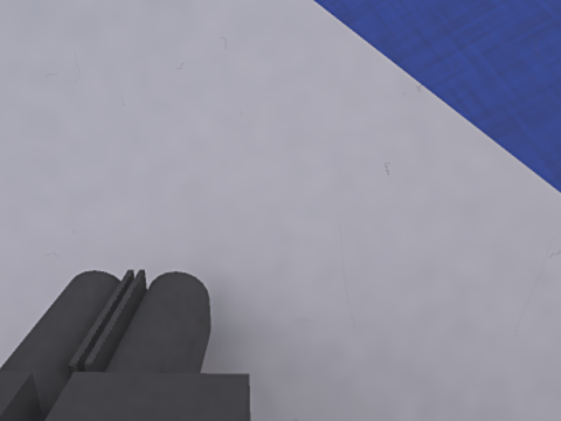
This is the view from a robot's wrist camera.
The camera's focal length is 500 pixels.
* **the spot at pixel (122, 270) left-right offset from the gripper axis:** 0.9 centimeters to the left.
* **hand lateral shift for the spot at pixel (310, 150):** 3.5 centimeters to the right.
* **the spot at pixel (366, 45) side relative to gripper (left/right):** Right.
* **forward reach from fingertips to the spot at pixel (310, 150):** 2.3 centimeters.
